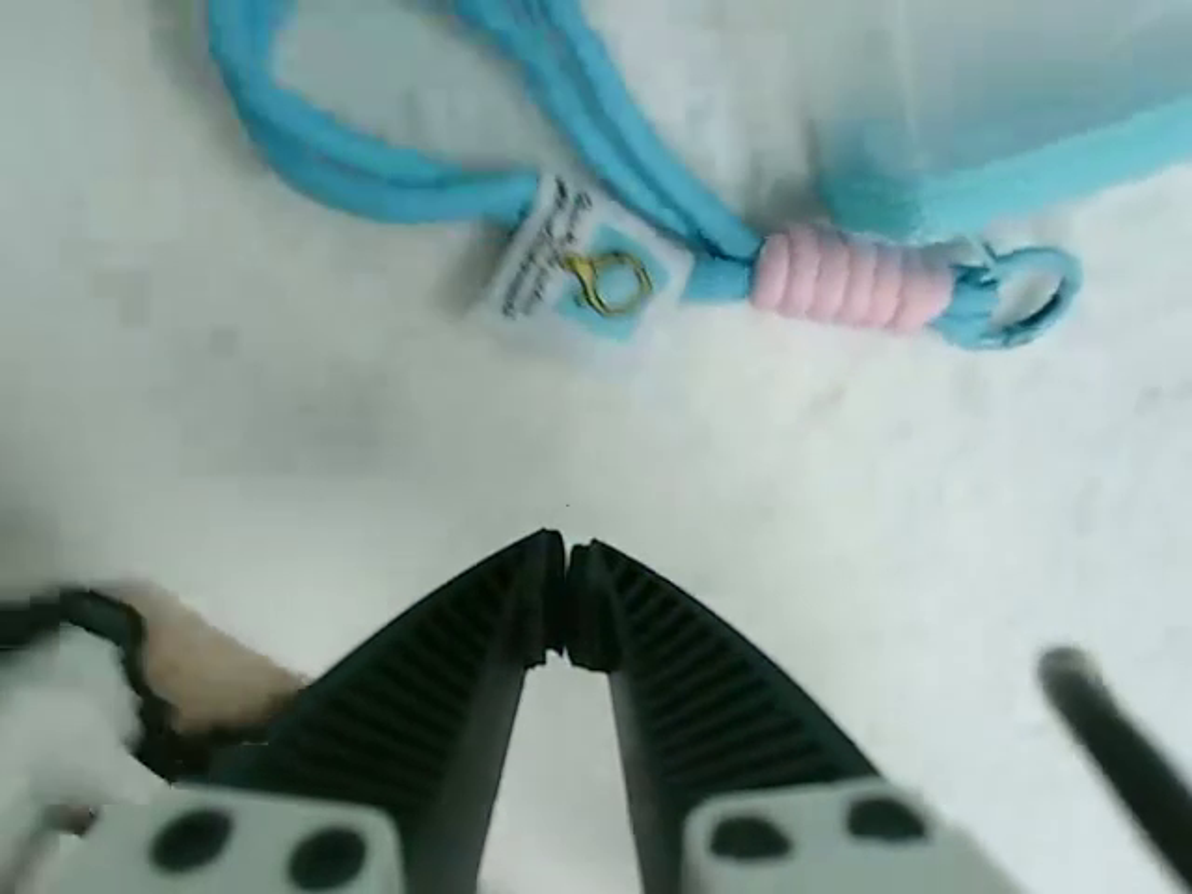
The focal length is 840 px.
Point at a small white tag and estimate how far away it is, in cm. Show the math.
Pixel: (589, 278)
Edge pixels: (510, 242), (662, 318)
Apparent span = sqrt((662 - 510)**2 + (318 - 242)**2) = 170 px
Actual span ~ 3.2 cm
Depth = focal length * actual span / apparent span = 840 * 3.2 / 170 = 15.8 cm
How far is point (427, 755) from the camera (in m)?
0.090
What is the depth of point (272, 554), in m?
0.191
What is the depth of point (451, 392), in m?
0.172
